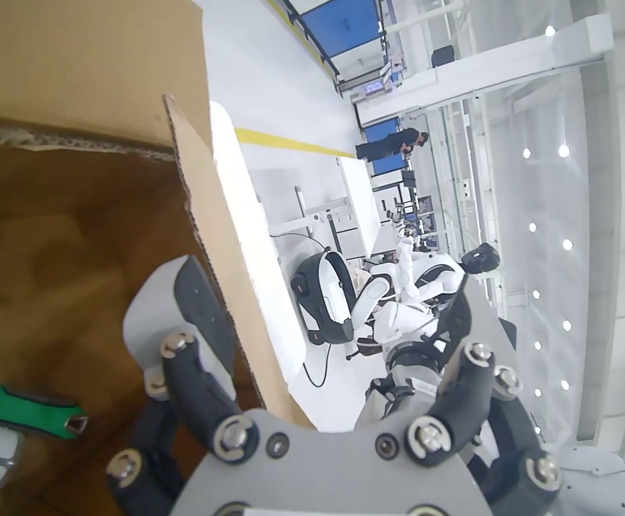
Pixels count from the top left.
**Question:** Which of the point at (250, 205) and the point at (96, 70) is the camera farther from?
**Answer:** the point at (250, 205)

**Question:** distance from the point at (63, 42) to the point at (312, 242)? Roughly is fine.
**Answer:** 93 inches

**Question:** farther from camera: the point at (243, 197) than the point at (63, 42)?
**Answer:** yep

